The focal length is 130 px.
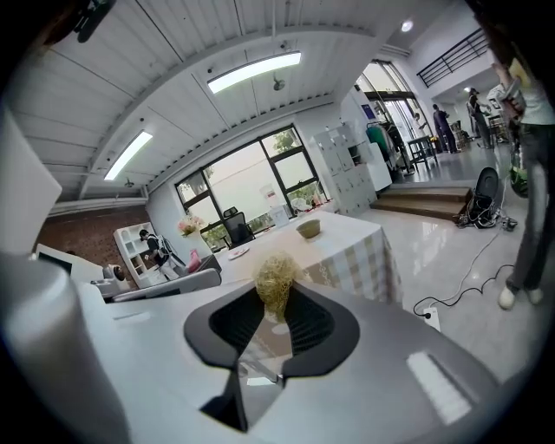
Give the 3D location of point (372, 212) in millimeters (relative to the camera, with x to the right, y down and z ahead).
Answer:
(1936, -96, 2280)

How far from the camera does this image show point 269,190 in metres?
2.603

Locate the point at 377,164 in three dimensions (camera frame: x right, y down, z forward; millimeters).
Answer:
(2191, -1131, 2292)

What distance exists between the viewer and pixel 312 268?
1.150 ft

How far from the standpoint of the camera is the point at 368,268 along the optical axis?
1.183ft

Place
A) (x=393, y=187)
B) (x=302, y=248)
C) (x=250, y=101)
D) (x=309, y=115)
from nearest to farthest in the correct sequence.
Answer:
(x=302, y=248) → (x=250, y=101) → (x=393, y=187) → (x=309, y=115)

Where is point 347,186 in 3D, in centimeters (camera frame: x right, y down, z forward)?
(143.5, -60.2, 240.8)

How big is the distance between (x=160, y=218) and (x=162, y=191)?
733 mm

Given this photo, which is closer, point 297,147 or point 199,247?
point 199,247

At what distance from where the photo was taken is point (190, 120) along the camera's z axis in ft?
5.626

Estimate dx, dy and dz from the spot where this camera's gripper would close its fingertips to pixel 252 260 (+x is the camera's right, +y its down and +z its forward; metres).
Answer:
(-0.101, 0.150, 0.478)

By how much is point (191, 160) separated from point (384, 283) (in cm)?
365.2

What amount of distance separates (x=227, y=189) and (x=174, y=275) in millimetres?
2359

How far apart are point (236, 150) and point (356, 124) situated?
286.9cm

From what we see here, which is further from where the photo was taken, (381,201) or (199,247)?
(381,201)

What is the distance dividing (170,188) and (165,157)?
0.870 metres

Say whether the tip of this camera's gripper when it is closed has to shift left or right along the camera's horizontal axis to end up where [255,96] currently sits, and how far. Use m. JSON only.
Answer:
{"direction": "left", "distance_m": 0.371}

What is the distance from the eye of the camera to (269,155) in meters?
3.031

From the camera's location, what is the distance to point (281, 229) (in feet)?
3.016

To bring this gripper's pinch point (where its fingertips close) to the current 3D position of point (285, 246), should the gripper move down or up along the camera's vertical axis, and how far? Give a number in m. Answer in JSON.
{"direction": "down", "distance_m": 0.082}

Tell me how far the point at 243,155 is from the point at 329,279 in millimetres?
3316

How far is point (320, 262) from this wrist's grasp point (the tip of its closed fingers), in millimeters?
288

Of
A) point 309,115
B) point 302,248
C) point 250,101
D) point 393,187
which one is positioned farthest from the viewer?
point 309,115

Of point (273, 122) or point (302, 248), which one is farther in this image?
point (273, 122)

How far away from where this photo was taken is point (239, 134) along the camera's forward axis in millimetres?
2653

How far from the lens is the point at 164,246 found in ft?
8.207

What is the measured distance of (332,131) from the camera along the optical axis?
226.0cm
